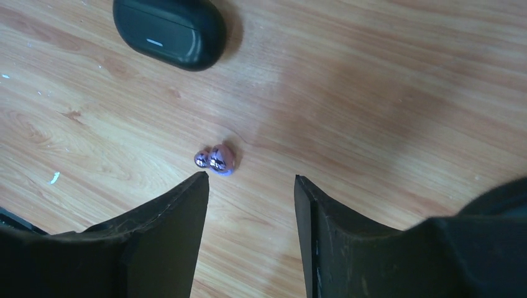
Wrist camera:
Measured left/right from the fingertips, the black charging case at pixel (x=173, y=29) sits 1.5 inches left.
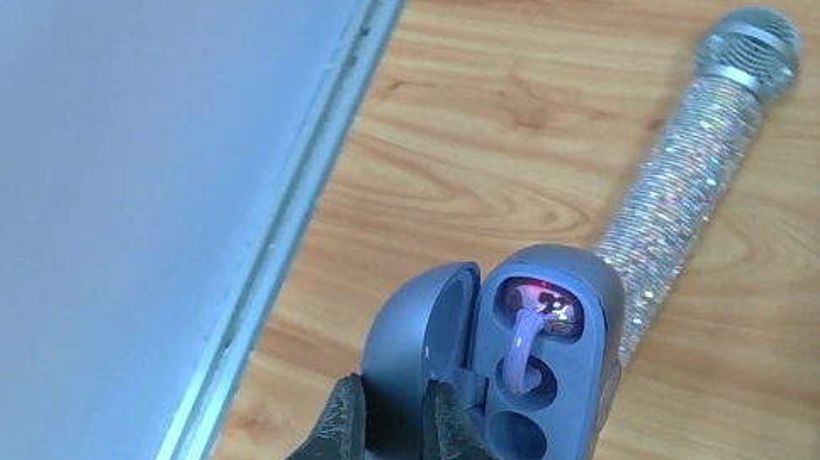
Measured left/right from the fingertips, the glittery silver microphone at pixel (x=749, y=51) sits 6.6 inches right.
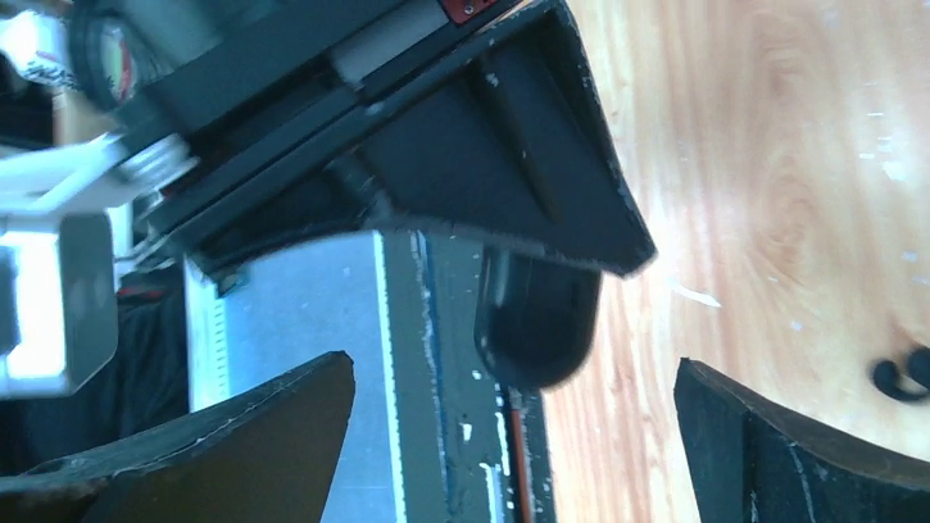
Measured left/right from the fingertips, the earbud sits 6.5 inches right.
